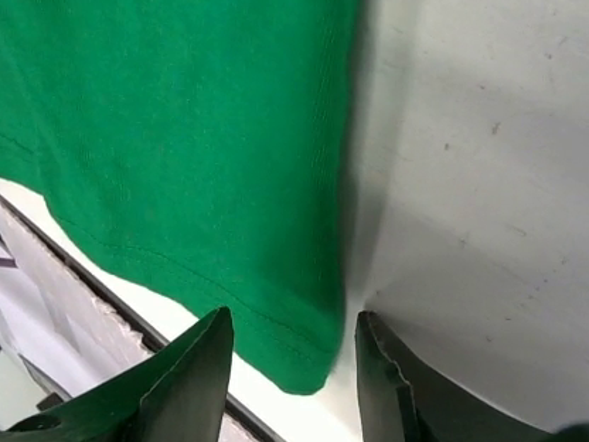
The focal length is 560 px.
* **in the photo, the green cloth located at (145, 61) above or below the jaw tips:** above
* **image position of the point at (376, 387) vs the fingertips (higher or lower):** lower
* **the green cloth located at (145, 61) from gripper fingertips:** 7.5 cm
